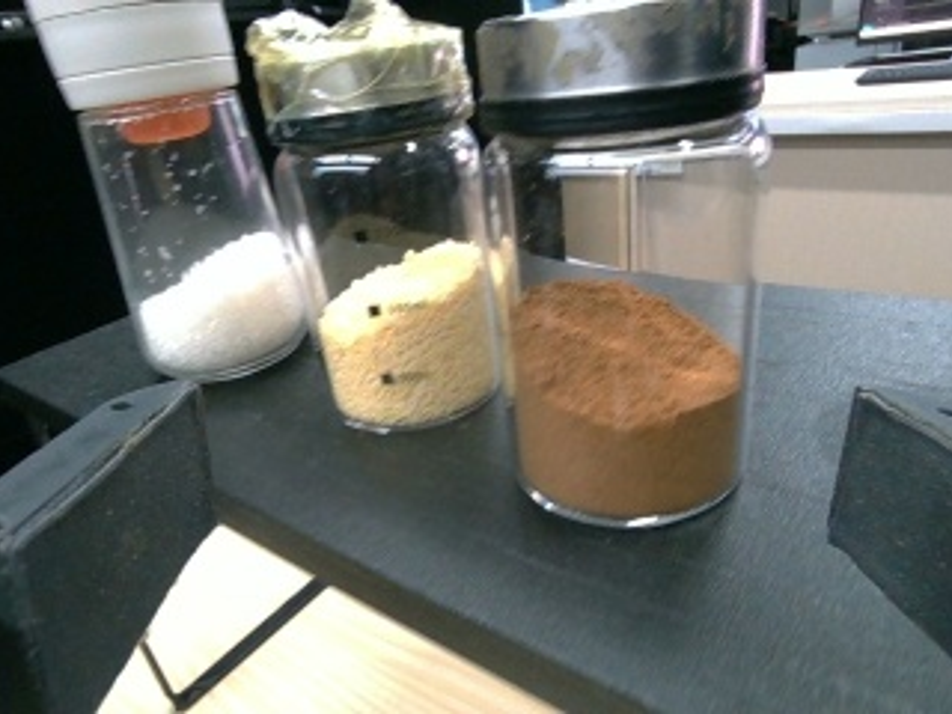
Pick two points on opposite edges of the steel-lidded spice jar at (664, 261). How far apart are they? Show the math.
True size ~ 4.6 cm
Endpoints: (520, 271), (751, 256)
Size in pixels = sqrt((751 - 520)**2 + (271 - 256)**2) = 231 px
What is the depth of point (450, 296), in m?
0.18
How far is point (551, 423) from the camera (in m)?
0.14
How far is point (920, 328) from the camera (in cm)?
21.2
